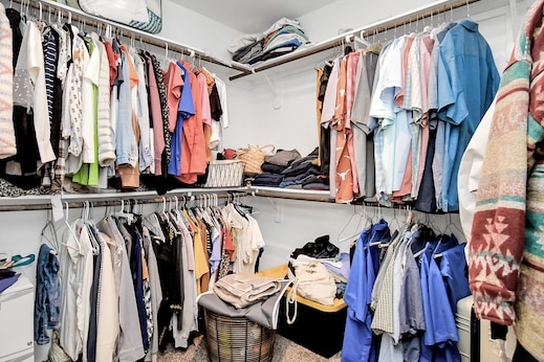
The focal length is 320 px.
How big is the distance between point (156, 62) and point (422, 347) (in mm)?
2146

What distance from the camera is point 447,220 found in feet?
6.34

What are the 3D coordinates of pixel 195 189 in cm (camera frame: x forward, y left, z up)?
(230, 55, -6)

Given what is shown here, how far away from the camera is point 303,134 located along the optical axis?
107 inches

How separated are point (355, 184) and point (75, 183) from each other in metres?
1.58

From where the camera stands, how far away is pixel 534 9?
0.69 m

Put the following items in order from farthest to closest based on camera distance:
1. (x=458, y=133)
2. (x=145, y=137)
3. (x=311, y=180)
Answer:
1. (x=311, y=180)
2. (x=145, y=137)
3. (x=458, y=133)

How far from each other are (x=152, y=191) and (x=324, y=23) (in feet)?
6.18

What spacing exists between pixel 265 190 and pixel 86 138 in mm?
1413

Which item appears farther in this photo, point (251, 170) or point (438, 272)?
point (251, 170)

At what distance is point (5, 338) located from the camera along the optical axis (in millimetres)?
1349

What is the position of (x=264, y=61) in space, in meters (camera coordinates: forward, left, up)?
(2.60, 0.06, 0.97)

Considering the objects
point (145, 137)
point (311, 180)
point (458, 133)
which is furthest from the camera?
point (311, 180)

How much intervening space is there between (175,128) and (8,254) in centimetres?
116

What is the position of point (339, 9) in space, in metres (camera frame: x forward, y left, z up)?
(2.51, -0.52, 1.34)

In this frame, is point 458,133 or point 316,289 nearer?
point 458,133

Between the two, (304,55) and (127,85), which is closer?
(127,85)

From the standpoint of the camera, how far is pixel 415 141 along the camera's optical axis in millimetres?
1627

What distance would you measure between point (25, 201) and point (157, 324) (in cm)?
104

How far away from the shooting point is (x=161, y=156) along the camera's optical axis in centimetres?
193

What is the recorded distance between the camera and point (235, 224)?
2.44 meters

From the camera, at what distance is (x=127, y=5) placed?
1871mm

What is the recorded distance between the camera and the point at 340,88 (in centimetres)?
192
